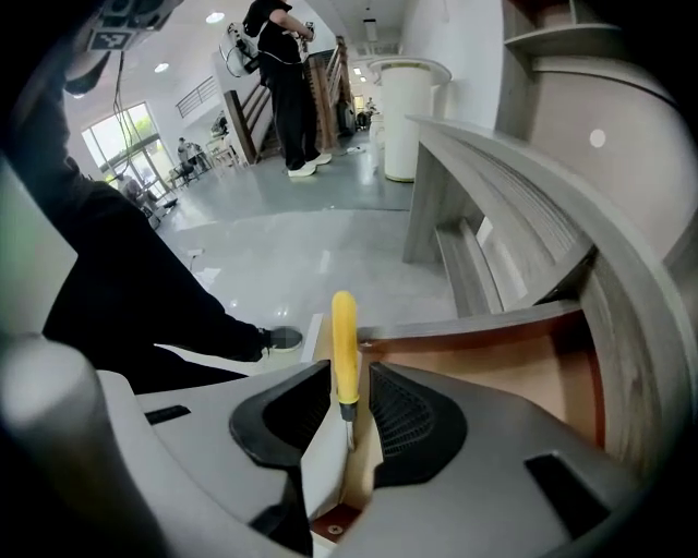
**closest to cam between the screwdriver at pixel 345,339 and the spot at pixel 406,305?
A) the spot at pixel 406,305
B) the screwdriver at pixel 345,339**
B)

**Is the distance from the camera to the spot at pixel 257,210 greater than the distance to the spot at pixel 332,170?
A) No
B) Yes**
A)

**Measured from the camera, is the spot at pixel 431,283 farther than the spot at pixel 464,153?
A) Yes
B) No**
A)

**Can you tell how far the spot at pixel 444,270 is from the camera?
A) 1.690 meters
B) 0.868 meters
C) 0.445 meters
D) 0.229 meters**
B)

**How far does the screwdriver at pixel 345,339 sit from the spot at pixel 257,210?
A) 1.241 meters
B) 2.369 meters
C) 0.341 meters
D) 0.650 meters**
A)

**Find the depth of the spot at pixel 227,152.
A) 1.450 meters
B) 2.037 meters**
B)

